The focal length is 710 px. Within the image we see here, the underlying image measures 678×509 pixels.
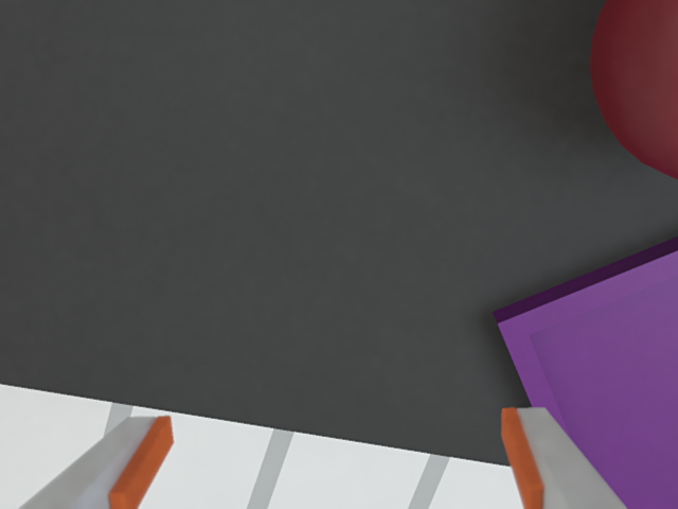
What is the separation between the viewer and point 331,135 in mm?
217

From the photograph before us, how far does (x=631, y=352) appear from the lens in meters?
0.230

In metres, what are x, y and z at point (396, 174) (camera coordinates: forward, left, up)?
(0.220, -0.018, 0.025)

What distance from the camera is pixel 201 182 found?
0.223 metres

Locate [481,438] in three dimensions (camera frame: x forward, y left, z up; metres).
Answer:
(0.245, -0.050, -0.064)

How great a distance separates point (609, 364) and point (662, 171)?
0.080 meters

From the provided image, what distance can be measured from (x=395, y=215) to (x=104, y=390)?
0.380ft

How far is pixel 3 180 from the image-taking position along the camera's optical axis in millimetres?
225

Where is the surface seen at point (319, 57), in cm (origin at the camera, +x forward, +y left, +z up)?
(21.1, 0.6, 5.8)

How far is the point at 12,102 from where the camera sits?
218 mm

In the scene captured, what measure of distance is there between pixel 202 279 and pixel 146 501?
0.089 m

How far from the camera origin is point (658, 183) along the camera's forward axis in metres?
0.217

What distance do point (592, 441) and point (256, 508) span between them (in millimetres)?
122

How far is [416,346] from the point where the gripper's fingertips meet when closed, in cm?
12.0

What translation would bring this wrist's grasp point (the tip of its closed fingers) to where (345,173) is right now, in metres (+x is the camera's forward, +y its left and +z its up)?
(0.101, -0.003, 0.054)

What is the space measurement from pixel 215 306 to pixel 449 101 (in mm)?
100

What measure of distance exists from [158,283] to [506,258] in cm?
11.3

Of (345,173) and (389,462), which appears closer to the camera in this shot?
(345,173)

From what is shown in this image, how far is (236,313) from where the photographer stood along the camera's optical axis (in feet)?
0.771

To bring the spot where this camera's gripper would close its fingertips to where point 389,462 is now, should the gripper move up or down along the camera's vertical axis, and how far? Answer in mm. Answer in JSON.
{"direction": "down", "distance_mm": 46}

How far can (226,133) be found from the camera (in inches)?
8.59

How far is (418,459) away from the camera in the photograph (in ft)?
0.823
